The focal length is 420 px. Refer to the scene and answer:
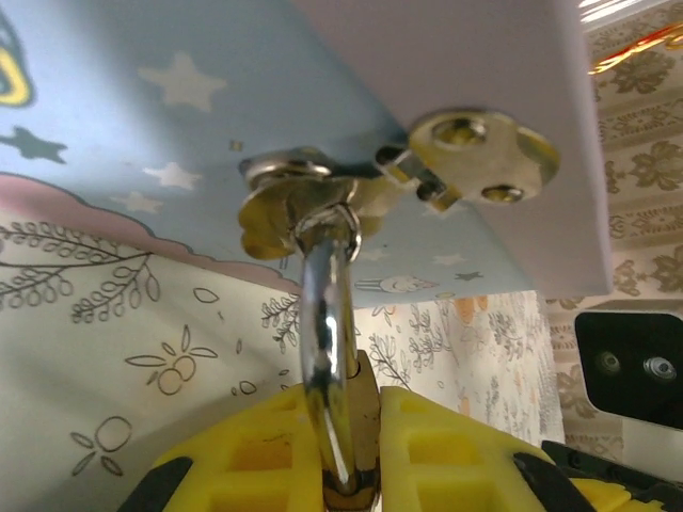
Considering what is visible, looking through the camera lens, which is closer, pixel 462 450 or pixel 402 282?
pixel 462 450

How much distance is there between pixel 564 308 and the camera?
0.572 m

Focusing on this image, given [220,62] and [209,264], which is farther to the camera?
[209,264]

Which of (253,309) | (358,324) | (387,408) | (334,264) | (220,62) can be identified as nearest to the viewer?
(220,62)

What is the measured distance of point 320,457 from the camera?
6.5 cm

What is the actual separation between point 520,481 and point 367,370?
0.122 ft

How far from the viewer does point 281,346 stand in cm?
10.7

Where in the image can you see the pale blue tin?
[161,128]

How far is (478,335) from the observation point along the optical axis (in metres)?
0.258

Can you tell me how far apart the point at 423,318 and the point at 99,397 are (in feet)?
0.465

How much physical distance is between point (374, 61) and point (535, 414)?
40.1cm

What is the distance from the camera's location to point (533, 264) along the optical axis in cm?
9.0

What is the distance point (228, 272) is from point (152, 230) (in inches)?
0.96

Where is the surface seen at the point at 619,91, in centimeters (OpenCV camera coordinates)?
(39.0, -23.5, 58.4)

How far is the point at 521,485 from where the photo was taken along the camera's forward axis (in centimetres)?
5.5

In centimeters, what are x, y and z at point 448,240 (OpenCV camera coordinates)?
(1.9, -0.3, 7.7)

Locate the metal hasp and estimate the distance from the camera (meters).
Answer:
[470, 160], 0.052 meters

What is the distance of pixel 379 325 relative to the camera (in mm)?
153

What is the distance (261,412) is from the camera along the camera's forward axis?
0.079 metres
